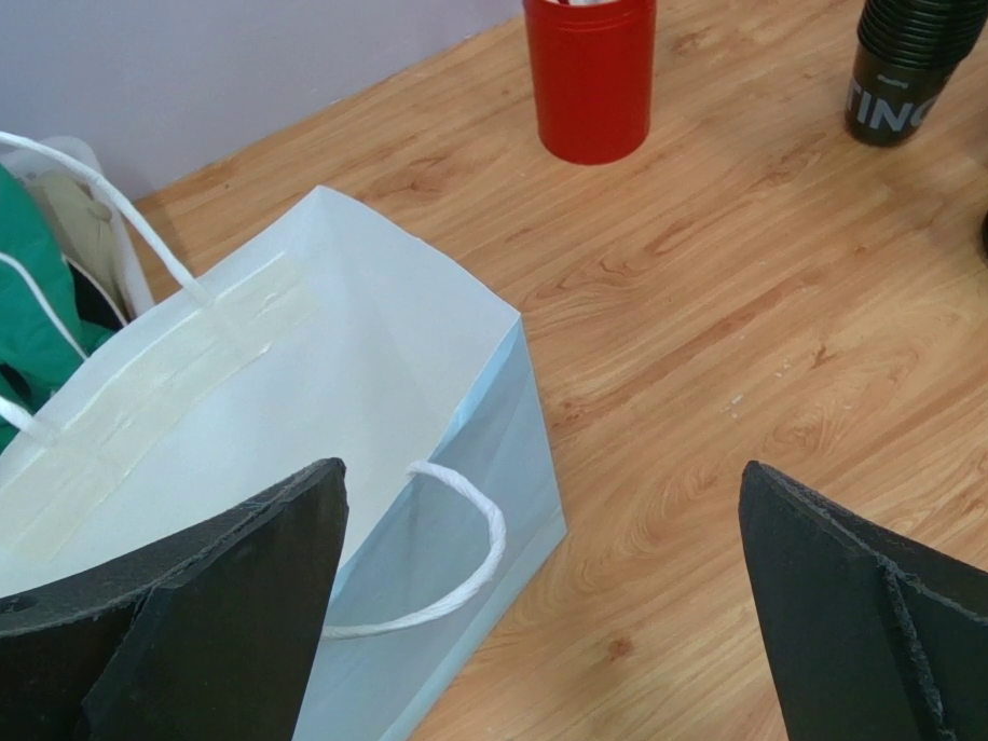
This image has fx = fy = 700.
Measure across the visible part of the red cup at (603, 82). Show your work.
True size: about 9.9 cm
Opposite edges: (533, 82), (650, 82)
Apparent size = 650 - 533 = 117 px
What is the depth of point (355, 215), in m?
0.279
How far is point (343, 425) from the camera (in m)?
0.389
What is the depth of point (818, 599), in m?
0.106
